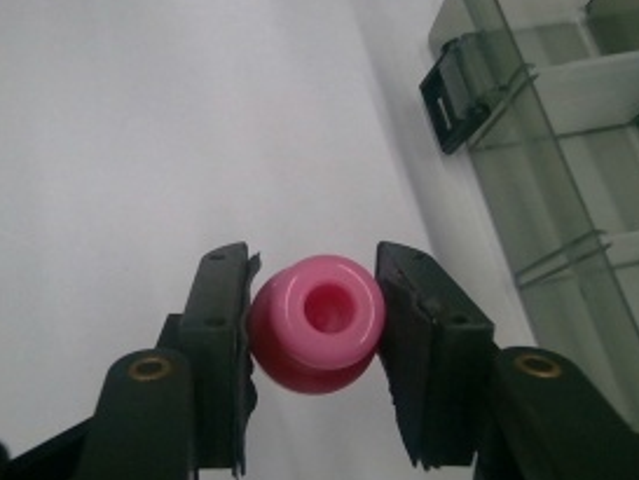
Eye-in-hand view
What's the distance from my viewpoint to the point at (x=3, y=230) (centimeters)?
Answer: Around 14.8 centimeters
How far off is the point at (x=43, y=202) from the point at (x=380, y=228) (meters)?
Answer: Around 0.107 meters
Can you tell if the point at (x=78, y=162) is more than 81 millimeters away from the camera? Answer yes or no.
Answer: Yes
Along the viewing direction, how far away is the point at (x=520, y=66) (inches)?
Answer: Around 5.5 inches
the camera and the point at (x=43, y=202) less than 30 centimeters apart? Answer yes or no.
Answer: Yes
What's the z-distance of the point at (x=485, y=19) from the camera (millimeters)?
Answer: Around 149 millimeters
